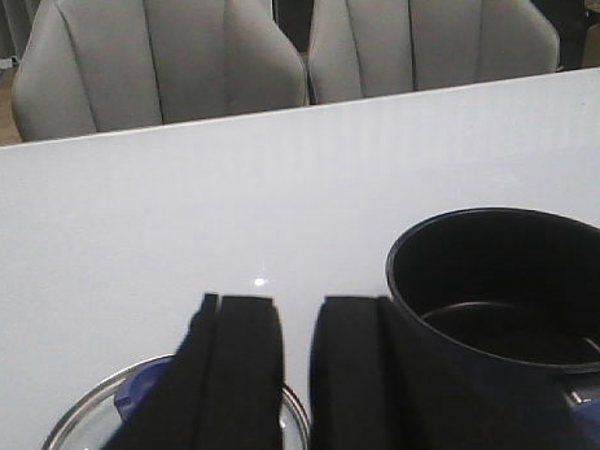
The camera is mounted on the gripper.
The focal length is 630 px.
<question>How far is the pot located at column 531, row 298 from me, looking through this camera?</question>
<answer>That's 49.5 centimeters.</answer>
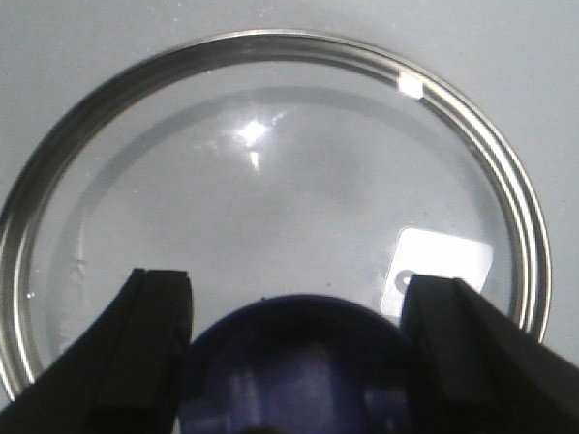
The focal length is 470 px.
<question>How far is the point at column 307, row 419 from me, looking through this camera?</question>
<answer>That's 9.5 centimeters.</answer>
